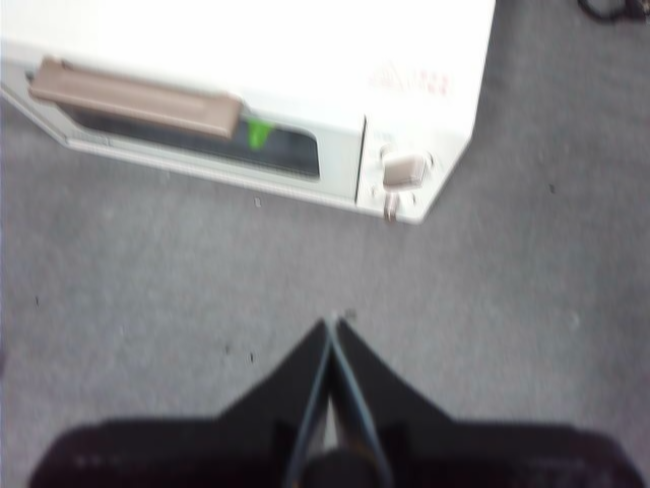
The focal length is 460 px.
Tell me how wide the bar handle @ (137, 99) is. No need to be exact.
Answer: roughly 26 mm
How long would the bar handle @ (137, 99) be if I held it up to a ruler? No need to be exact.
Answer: Maybe 137 mm.
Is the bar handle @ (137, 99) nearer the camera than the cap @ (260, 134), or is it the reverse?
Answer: I'd say the bar handle.
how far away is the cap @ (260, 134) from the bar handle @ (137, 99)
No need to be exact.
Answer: The distance is about 95 mm.
